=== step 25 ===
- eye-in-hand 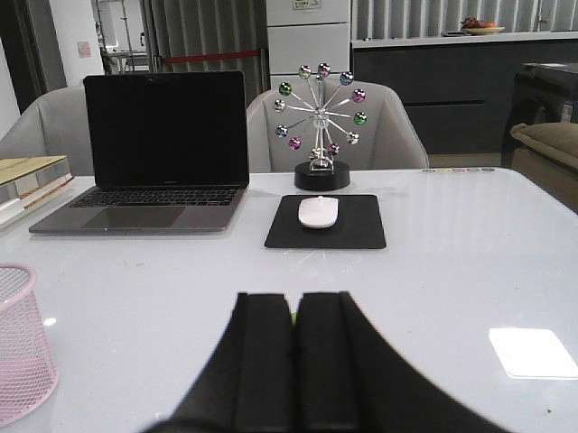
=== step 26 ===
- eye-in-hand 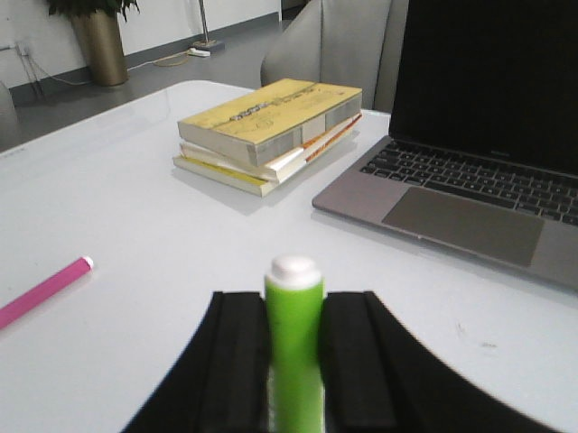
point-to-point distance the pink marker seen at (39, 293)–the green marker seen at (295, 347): 35.1 cm
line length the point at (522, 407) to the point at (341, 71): 85.0 cm
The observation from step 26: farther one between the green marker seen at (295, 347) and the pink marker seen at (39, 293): the pink marker
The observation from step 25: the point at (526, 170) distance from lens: 151.5 cm
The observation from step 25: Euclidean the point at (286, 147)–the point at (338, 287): 62.2 cm
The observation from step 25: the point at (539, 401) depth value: 34.0 cm
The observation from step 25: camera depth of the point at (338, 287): 50.4 cm
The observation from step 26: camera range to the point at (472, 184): 50.8 cm
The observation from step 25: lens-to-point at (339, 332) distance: 10.1 cm
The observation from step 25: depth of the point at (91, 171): 125.6 cm
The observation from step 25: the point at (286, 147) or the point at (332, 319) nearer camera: the point at (332, 319)
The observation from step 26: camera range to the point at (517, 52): 50.9 cm
